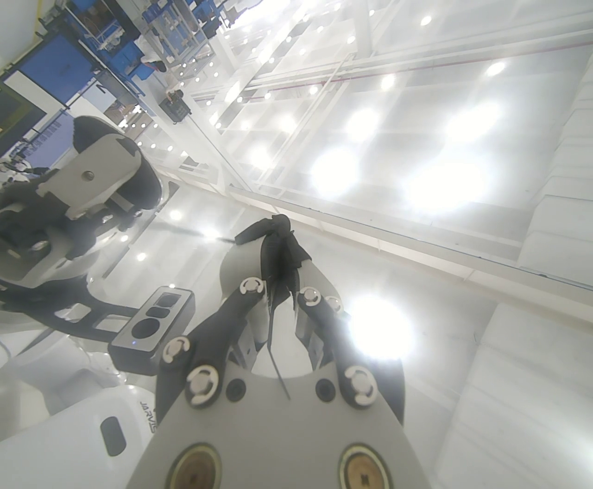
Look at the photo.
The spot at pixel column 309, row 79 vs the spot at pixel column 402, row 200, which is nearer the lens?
the spot at pixel column 402, row 200

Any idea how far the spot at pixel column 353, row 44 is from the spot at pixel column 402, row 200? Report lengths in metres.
3.83 m

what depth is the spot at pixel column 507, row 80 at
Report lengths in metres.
3.03 m

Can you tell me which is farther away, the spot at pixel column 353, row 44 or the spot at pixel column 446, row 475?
the spot at pixel column 353, row 44

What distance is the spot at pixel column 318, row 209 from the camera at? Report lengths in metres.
4.40 m

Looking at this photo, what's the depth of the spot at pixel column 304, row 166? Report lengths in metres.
4.74 m

